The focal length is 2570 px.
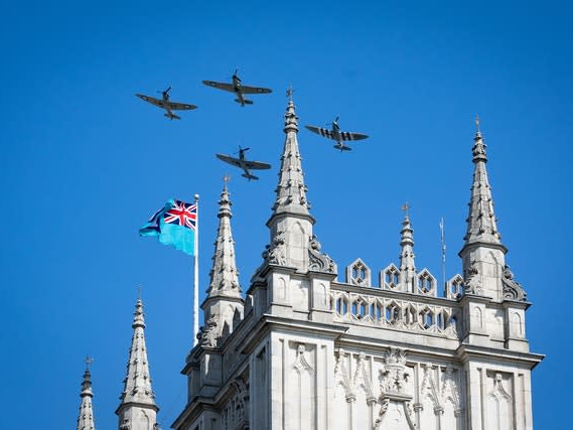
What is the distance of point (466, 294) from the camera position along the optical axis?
261ft

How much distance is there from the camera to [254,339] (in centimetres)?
7757

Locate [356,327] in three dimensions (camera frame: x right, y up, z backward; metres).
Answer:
(2.15, -3.44, -78.31)

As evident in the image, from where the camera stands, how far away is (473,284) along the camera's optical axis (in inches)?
3144

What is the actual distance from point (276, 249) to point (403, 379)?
5.52m

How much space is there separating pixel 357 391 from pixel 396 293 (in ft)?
12.4

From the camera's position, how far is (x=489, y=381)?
78.6 metres

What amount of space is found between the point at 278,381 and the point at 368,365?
3460mm

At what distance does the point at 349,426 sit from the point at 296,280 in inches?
190

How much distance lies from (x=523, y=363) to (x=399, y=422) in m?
4.53

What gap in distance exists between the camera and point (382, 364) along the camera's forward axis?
78.2 meters

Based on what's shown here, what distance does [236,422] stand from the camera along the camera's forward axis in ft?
260

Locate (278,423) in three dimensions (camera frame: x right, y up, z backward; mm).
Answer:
(-236, -6098, -75126)

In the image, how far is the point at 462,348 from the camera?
258 ft

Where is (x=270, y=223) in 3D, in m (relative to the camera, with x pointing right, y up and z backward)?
(-0.50, -0.25, -79.38)

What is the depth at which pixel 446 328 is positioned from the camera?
79363 mm

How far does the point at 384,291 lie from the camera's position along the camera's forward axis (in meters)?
79.4

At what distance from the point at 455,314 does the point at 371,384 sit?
3981 millimetres
